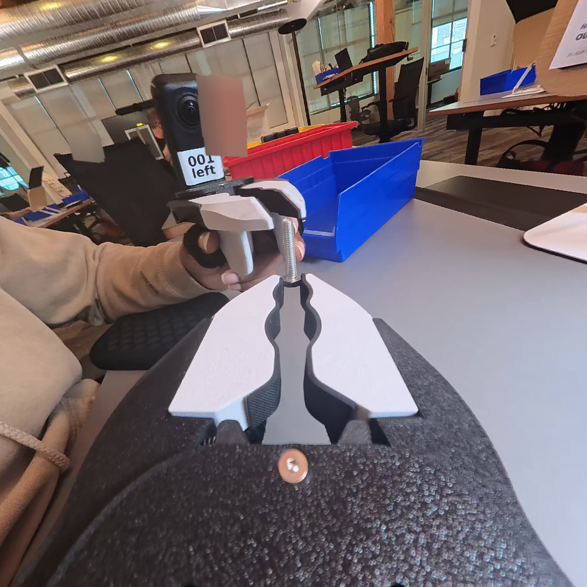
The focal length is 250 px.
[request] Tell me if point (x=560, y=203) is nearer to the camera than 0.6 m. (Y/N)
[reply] Y
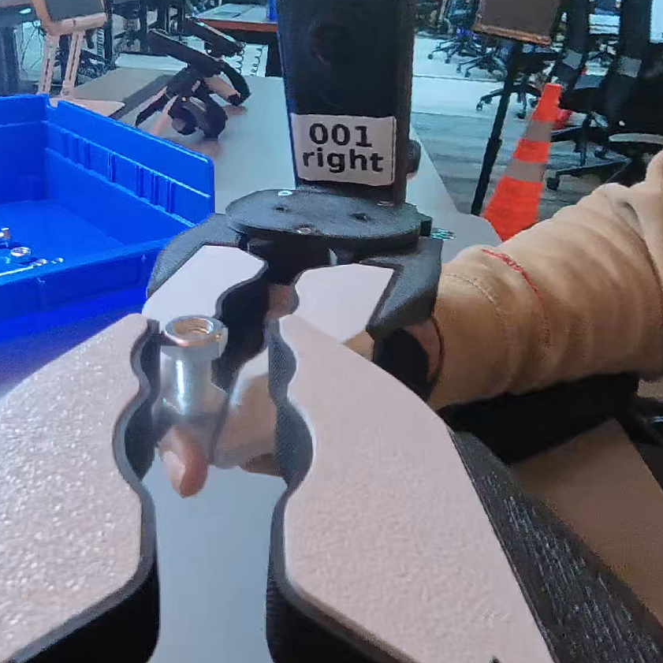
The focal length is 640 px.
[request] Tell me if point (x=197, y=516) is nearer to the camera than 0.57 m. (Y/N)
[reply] Y
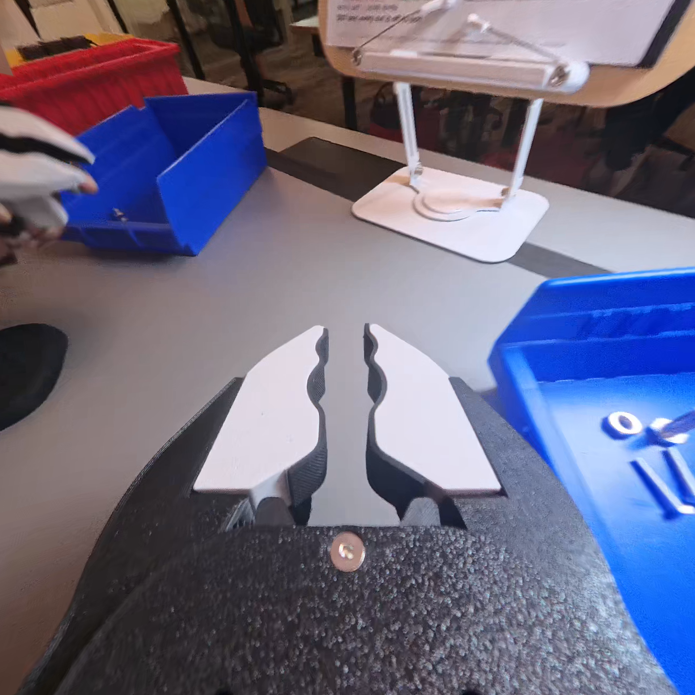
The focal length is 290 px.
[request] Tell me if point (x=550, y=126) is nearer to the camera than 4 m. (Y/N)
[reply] Y
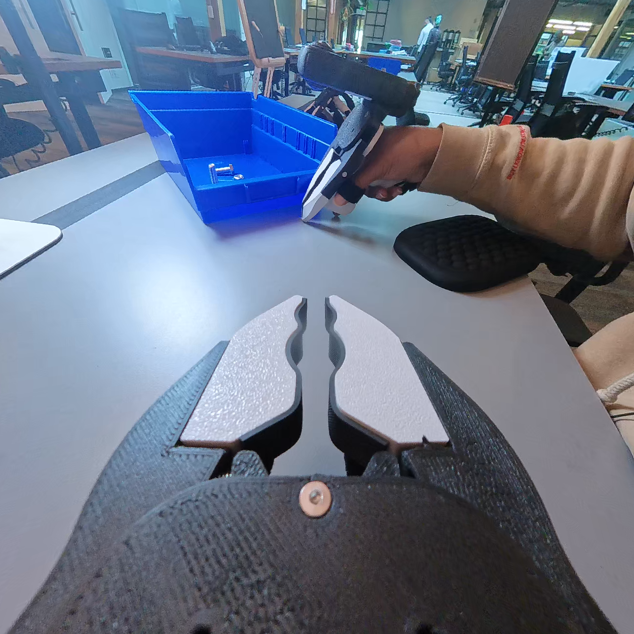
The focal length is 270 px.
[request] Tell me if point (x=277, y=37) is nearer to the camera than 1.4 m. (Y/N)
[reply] Y
